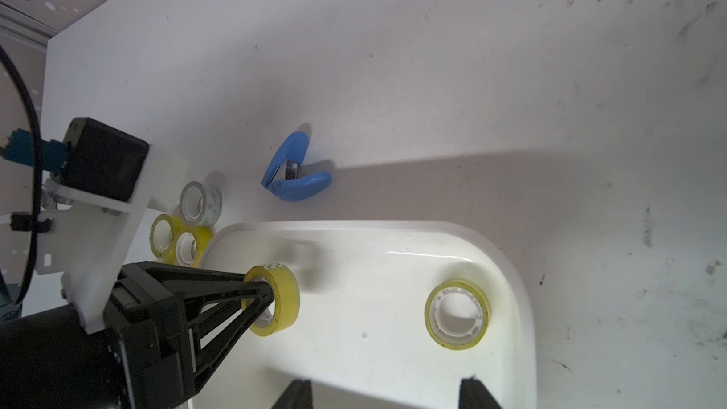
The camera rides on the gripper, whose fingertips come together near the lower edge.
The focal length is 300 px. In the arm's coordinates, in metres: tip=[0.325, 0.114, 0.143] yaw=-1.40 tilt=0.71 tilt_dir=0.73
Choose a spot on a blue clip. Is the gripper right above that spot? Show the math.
Blue clip: pixel (290, 188)
Spot straight below the gripper: (458, 323)
Gap right in the image ≈ -0.140 m
Gap up in the image ≈ 0.099 m
Image right, in the arm's axes = (cos(yaw), sin(yaw)) = (cos(-1.40), sin(-1.40)) = (0.170, -0.985)
Image up, in the arm's axes = (-sin(yaw), cos(yaw)) = (0.985, 0.170)
Move = gap right × image right + gap up × image up = -0.140 × (0.170, -0.985) + 0.099 × (0.985, 0.170) = (0.074, 0.155) m
Goal = tip + move = (0.325, 0.114) + (0.074, 0.155) = (0.399, 0.269) m
Distance to move = √(0.074² + 0.155²) = 0.172 m
Lined up (within 0.02 m)? 0.172 ≥ 0.02, so no
